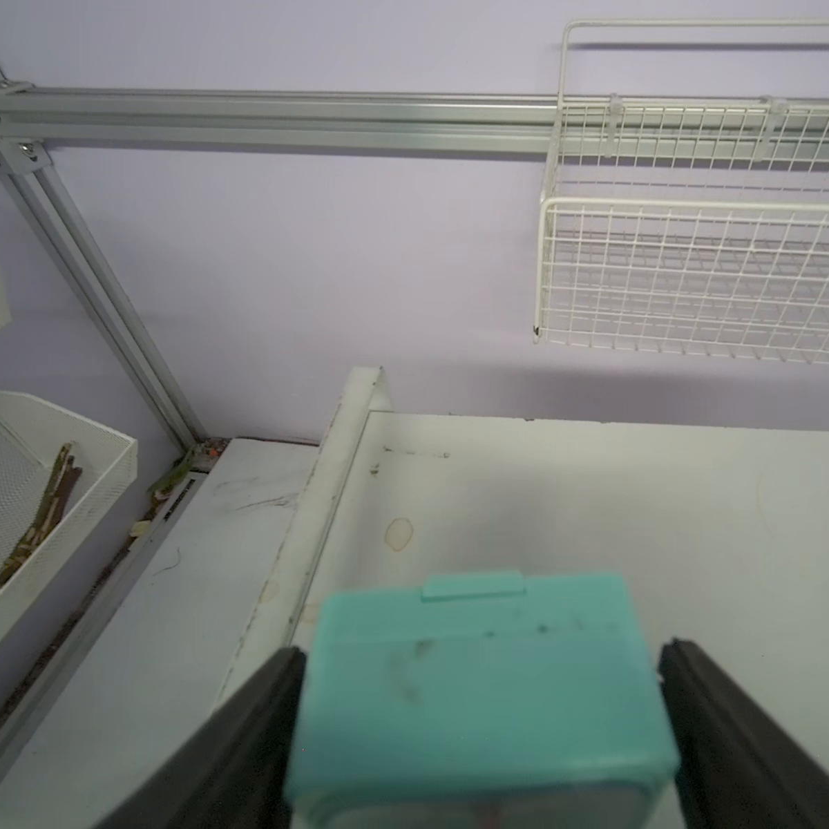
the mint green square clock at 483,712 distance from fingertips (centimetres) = 2.4
